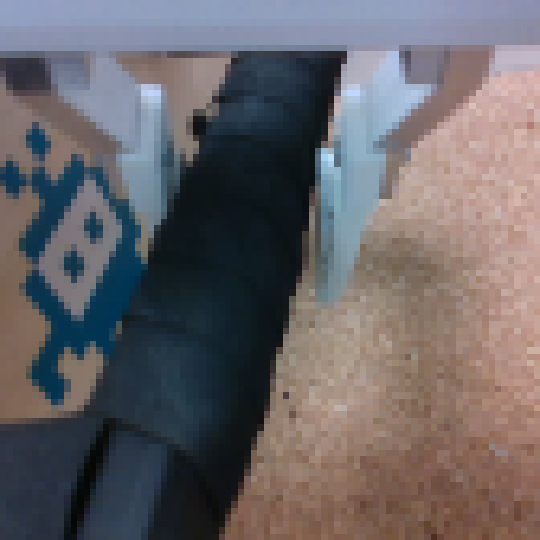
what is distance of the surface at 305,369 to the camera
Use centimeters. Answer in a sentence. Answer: Measured from the camera, the surface at 305,369 is 30.0cm away.
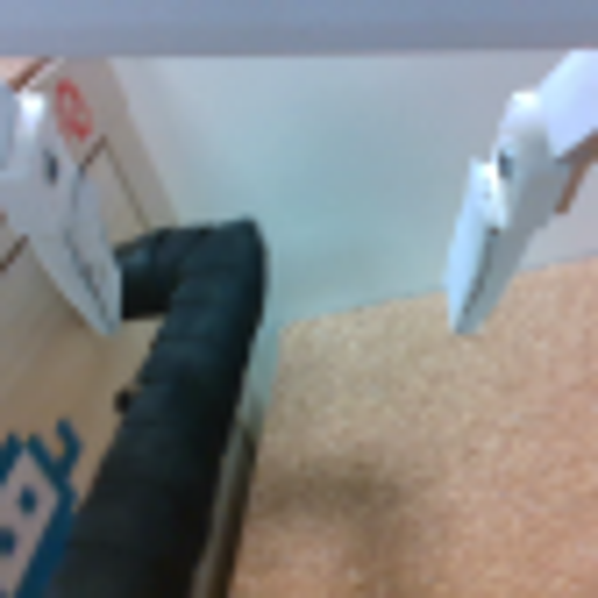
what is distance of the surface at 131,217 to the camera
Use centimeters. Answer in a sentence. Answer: Measured from the camera, the surface at 131,217 is 36.9cm away.
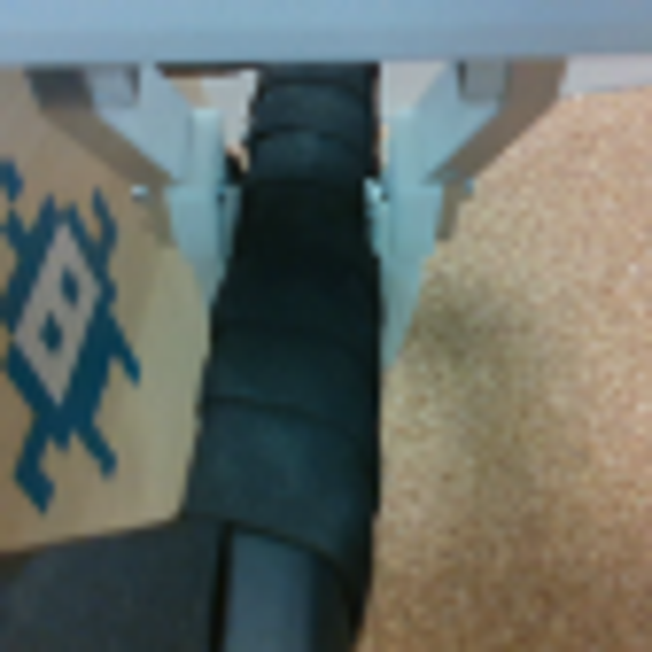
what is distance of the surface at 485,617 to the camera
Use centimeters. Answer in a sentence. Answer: Measured from the camera, the surface at 485,617 is 25.3cm away.
